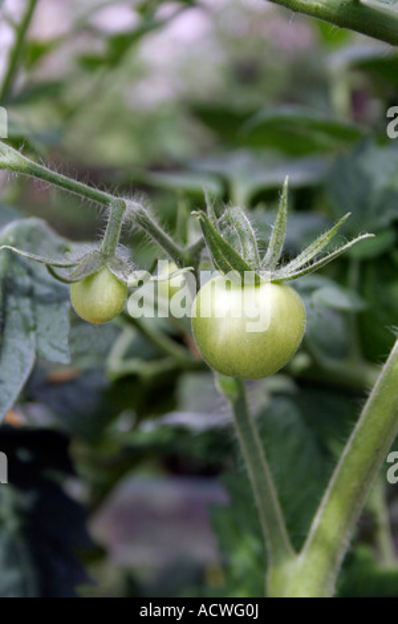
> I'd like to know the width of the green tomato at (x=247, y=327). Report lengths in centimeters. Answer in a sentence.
Width-wise, the green tomato at (x=247, y=327) comes in at 2 cm.
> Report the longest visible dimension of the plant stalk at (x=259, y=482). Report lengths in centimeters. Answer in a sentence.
Measured along its longest side, the plant stalk at (x=259, y=482) is about 6 cm.
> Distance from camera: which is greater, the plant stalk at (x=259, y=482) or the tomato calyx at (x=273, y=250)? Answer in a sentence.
Between the plant stalk at (x=259, y=482) and the tomato calyx at (x=273, y=250), the object deeper in the scene is the plant stalk.
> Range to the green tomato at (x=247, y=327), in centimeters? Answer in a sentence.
Relative to the camera, the green tomato at (x=247, y=327) sits at a depth of 22 cm.
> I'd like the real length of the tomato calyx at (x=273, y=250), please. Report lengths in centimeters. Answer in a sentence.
Lengthwise, the tomato calyx at (x=273, y=250) comes in at around 4 cm.
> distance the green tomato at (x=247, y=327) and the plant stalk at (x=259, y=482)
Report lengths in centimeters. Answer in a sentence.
From the green tomato at (x=247, y=327) to the plant stalk at (x=259, y=482) it is 7 cm.
